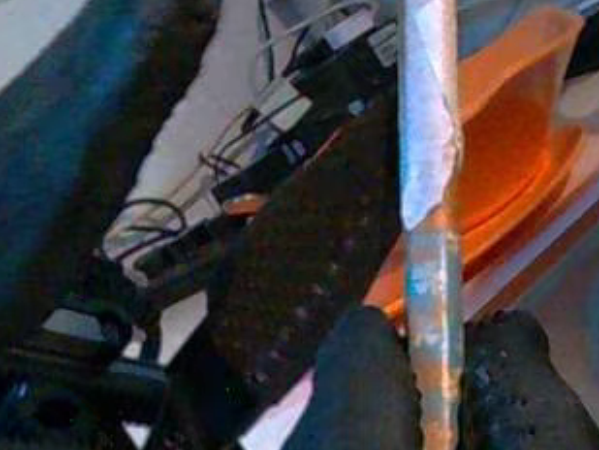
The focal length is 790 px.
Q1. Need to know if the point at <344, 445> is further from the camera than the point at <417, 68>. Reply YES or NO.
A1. NO

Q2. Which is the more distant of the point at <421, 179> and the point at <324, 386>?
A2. The point at <421, 179>

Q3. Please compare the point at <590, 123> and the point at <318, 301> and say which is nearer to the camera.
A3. The point at <318, 301>

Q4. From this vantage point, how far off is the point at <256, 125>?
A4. Approximately 35.0 inches

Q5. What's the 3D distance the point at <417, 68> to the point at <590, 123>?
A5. Approximately 14.1 inches

